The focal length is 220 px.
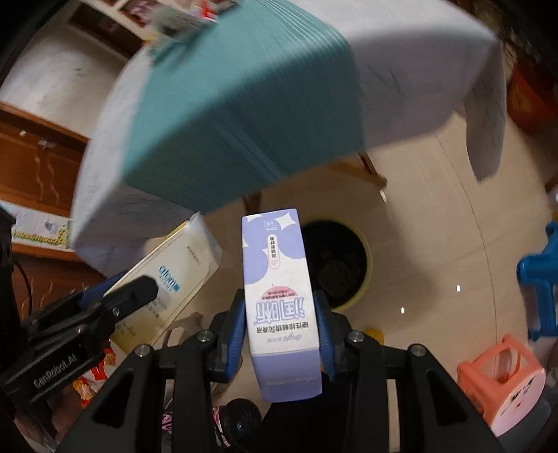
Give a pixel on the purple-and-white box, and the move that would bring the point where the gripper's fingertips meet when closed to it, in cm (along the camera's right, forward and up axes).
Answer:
(279,300), offset (-0.1, -2.5, 0.6)

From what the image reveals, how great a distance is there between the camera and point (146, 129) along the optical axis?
15.4 centimetres

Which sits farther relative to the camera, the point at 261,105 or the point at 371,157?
the point at 371,157

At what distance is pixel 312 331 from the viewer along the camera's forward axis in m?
0.10

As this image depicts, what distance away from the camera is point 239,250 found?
86.8 cm

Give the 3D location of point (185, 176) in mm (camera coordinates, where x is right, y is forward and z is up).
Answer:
(-90, 183, 61)

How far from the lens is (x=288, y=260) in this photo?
0.380ft

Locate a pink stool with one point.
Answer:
(502, 380)

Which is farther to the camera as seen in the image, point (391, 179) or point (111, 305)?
point (391, 179)

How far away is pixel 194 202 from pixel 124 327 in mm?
163

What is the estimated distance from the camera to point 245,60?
0.381ft

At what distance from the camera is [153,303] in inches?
5.35

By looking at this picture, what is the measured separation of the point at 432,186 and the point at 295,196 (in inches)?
20.66

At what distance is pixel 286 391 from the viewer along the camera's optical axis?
0.09m

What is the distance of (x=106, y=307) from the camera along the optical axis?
0.296ft

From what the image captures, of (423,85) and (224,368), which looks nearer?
(224,368)

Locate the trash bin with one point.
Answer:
[363, 268]

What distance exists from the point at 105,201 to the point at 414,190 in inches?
32.11

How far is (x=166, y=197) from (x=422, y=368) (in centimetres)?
24.9

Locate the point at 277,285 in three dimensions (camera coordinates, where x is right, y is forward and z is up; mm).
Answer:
(-1, 109, -23)
